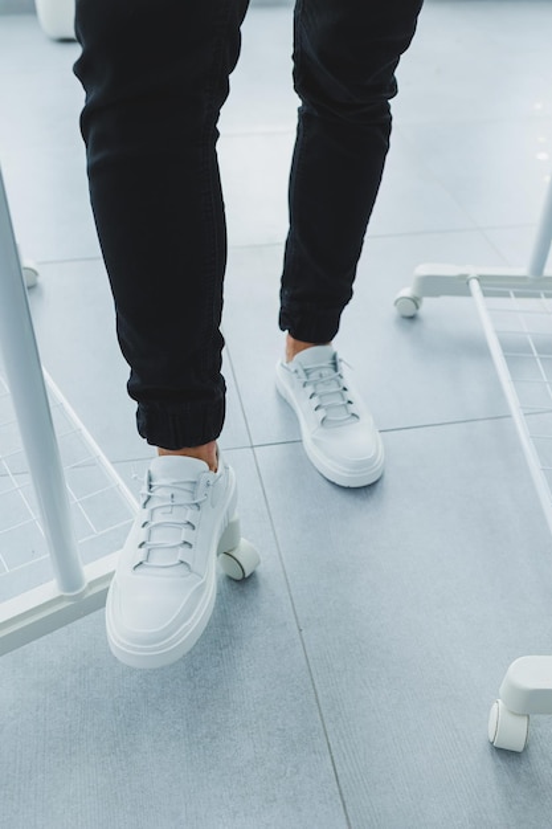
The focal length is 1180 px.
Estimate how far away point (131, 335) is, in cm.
122.0
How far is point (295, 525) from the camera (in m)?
1.512
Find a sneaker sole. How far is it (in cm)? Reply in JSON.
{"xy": [188, 625], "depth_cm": 126.5}
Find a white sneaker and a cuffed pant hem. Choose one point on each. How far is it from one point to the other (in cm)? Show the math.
White sneaker: pixel (172, 562), depth ≈ 128.6 cm
Cuffed pant hem: pixel (180, 424), depth ≈ 127.6 cm
Offset across the image ≈ 15.0 cm
Depth offset = 128.6 - 127.6 = 1.0 cm
Distance = √(offset across the image² + depth offset²) = √(15.0² + 1.0²) = 15.0 cm
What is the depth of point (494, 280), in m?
1.851
